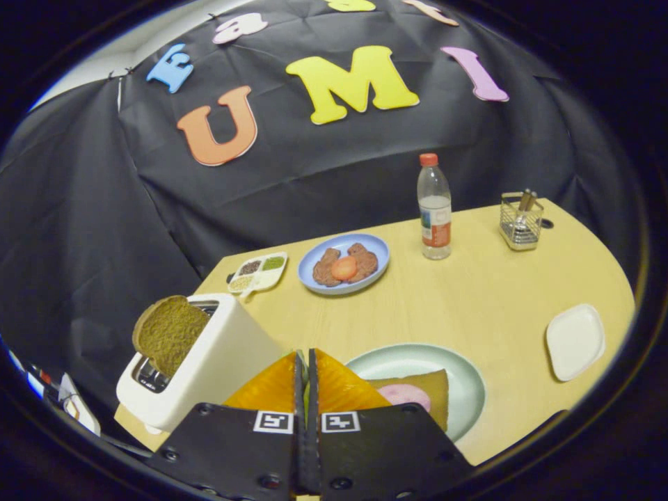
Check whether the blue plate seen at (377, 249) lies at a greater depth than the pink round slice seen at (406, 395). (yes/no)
yes
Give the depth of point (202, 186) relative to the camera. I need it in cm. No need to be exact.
Roughly 71cm.
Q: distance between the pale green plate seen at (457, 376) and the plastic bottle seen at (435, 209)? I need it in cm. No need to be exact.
32cm
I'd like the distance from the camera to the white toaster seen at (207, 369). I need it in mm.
I'd say 154mm.
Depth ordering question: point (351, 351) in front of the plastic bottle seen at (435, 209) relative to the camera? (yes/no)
yes
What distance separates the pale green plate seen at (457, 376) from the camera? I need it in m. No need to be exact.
Looks like 0.20m.
